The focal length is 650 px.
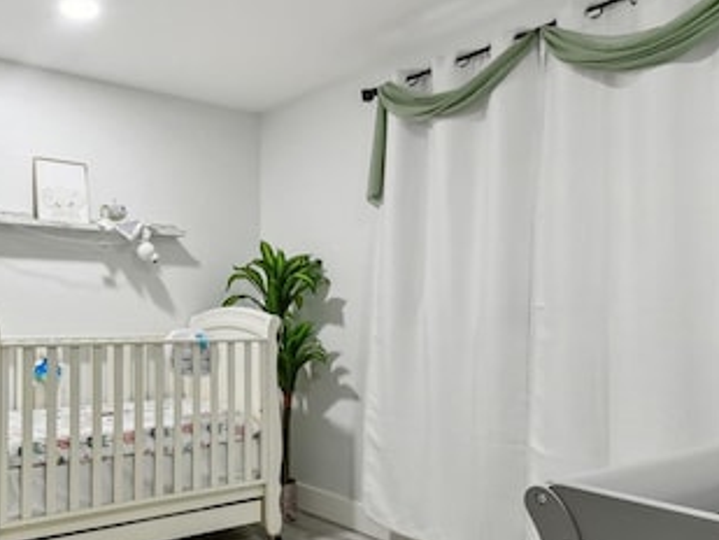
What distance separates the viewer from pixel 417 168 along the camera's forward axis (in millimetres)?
3066

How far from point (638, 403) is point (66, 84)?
2837 millimetres

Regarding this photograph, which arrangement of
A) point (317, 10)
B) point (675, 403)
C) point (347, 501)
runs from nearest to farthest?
point (675, 403) < point (317, 10) < point (347, 501)

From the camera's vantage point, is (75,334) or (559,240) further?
(75,334)

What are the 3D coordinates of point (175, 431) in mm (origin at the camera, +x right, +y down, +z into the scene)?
(-776, 684, 2621)

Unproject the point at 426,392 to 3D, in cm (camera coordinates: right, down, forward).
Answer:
(26, 52, 287)

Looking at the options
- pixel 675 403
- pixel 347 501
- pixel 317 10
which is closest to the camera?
pixel 675 403

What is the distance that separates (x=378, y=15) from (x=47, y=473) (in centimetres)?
225

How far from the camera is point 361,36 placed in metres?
3.05

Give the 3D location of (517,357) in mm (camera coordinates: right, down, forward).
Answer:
(562, 339, 2634)

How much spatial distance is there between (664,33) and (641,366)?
1.03 m

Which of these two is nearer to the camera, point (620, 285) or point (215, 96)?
point (620, 285)

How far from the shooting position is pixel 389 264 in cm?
305

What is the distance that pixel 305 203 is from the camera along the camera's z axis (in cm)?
370

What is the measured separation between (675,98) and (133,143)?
2407mm

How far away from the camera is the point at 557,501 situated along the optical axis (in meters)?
0.99

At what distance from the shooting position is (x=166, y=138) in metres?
3.57

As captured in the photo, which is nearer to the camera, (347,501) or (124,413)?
(124,413)

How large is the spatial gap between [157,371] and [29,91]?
5.15ft

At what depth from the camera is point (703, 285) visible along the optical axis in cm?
226

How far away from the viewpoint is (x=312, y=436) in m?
3.53

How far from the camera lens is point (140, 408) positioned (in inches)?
97.5

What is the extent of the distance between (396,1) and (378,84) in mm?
652
